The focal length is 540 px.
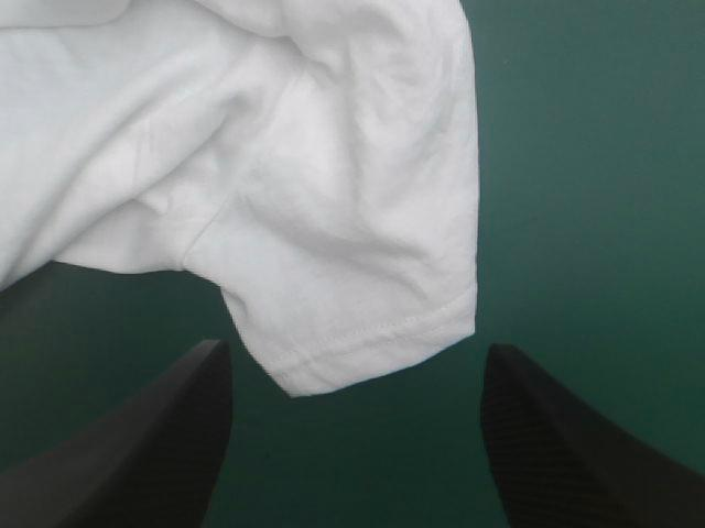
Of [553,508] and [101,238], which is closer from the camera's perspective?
[553,508]

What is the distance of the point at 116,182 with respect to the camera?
0.201m

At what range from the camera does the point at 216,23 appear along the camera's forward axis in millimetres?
190

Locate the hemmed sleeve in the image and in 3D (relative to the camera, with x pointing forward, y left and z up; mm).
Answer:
[364,243], at (204, -5, -2)

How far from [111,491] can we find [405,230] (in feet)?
0.466

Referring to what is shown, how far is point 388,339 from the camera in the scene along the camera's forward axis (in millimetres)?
207

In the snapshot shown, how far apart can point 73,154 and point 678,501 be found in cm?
20.2

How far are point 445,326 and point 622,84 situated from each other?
0.366ft

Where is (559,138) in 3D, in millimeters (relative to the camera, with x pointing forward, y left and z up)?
(208, -79, 38)

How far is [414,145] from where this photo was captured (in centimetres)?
18.8

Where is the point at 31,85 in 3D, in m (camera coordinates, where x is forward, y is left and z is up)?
(0.197, 0.115, 0.055)

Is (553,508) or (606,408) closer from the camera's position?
(553,508)

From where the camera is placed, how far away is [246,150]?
0.656 ft

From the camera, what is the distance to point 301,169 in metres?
0.200

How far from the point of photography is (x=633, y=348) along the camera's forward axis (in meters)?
0.219

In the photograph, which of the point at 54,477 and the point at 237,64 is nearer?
the point at 54,477

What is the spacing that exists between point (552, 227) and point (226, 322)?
135 mm

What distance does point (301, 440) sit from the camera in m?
0.230
